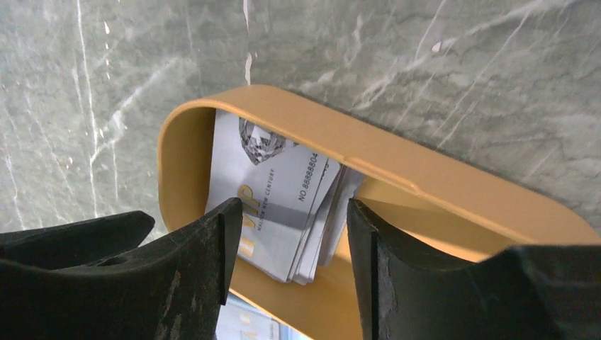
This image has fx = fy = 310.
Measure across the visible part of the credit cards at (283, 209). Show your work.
Actual span ≈ 7.1 cm
Opposite edges: (210, 176), (340, 235)
Span in pixels = √((340 - 210)² + (235 - 176)²) = 143 px
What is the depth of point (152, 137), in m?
0.205
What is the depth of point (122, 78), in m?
0.194
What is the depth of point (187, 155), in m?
0.149
